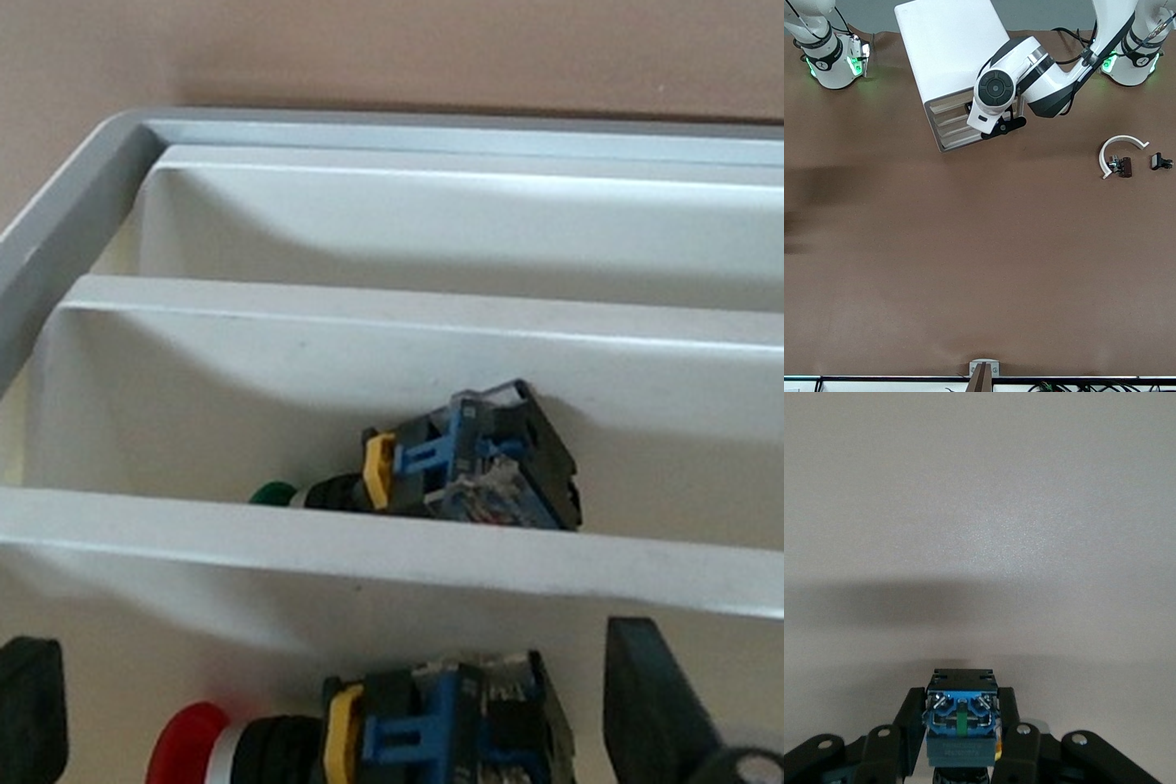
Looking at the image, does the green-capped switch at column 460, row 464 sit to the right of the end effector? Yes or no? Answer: yes
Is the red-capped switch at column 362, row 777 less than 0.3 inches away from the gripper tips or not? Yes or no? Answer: no
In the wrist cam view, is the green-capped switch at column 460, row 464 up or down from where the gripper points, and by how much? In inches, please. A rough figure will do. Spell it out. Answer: one inch up
